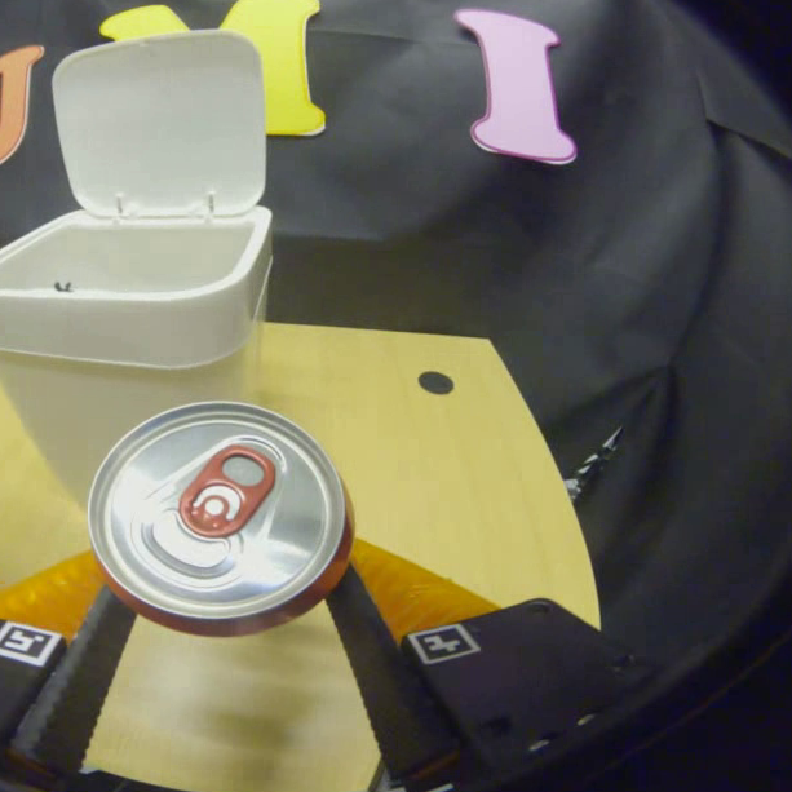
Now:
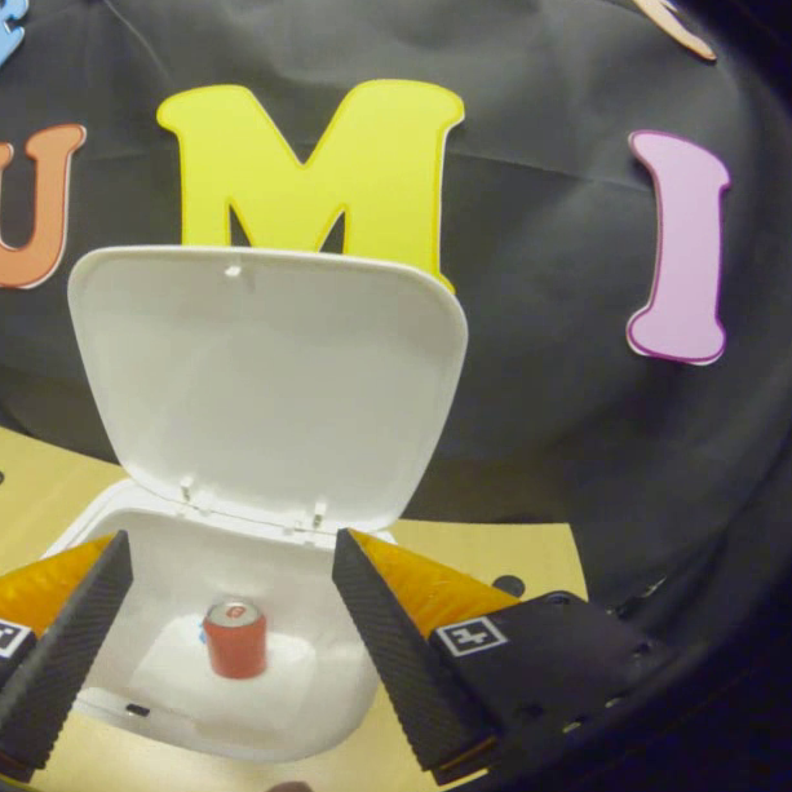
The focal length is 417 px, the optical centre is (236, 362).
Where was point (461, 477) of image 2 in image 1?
[362, 272]
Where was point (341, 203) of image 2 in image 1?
hidden
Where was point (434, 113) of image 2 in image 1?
[298, 8]
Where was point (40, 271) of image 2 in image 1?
[4, 152]
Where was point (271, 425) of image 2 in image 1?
[169, 128]
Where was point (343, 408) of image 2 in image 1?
[206, 107]
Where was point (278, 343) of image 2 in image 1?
[167, 78]
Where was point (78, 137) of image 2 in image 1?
[37, 53]
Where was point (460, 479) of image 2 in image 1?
[362, 274]
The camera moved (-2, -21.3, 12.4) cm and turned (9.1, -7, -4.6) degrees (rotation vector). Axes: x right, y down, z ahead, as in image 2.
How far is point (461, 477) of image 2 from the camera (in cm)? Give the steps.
In image 1: (362, 272)
Lens distortion: too large to triangulate
Depth by eye ≈ 46.7 cm
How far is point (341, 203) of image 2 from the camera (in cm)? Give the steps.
In image 1: hidden, so can't triangulate
Depth by eye ≈ 39.6 cm
